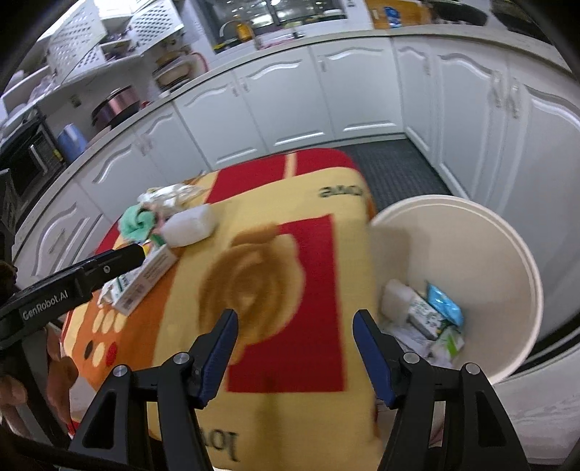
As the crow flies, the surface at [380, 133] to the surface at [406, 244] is 121.5 centimetres.
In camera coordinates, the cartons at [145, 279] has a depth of 22.1 centimetres.
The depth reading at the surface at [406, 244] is 32.6 centimetres.
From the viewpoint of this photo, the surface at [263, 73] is 94.0 centimetres away.
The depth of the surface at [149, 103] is 102.5 centimetres.
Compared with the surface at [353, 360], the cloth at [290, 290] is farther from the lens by 4.6 centimetres.
